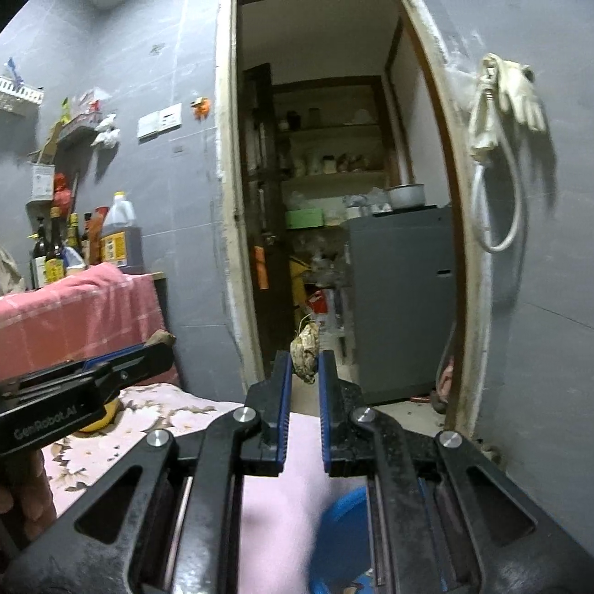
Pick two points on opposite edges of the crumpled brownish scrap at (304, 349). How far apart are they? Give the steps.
Physical size ≈ 1.4 cm
Edge pixels: (289, 349), (319, 349)
Apparent size = 319 - 289 = 30 px
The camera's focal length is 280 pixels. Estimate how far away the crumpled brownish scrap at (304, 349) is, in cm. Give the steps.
Distance from the camera = focal length × physical size / apparent size = 280 × 1.4 / 30 = 13.1 cm
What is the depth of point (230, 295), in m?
0.79
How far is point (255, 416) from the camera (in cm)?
7.7
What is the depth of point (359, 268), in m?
1.09
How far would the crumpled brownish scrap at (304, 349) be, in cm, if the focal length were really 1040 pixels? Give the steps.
Distance from the camera = focal length × physical size / apparent size = 1040 × 1.4 / 30 = 48.5 cm
